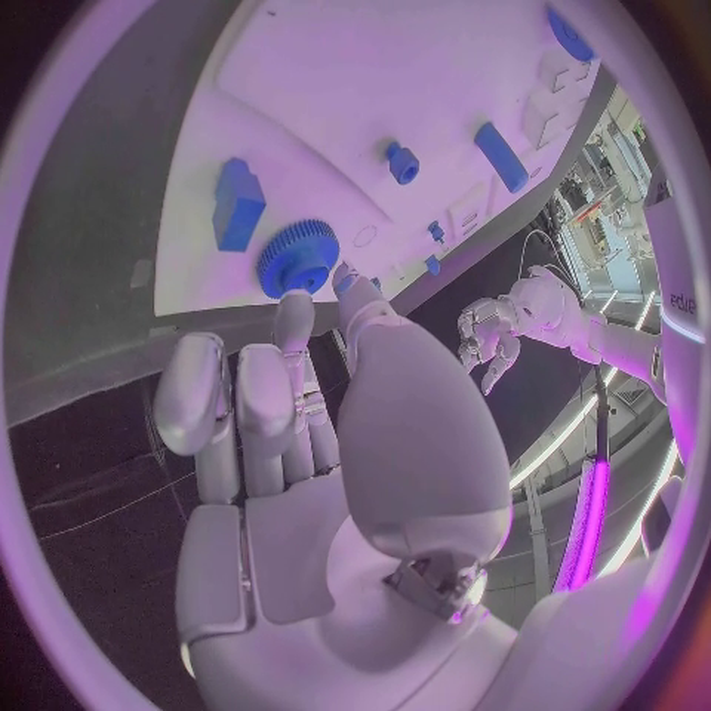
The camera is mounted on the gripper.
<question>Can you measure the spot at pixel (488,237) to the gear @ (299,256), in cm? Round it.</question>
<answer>48 cm</answer>
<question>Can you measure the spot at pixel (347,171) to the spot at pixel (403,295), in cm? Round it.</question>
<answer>40 cm</answer>
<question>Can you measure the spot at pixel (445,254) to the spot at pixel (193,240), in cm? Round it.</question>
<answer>38 cm</answer>
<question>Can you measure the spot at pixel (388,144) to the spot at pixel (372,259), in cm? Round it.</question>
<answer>13 cm</answer>
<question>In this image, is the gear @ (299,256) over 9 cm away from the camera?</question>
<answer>Yep</answer>
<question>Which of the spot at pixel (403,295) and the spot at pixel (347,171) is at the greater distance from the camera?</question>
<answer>The spot at pixel (403,295)</answer>
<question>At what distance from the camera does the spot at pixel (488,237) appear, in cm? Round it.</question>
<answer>38 cm</answer>
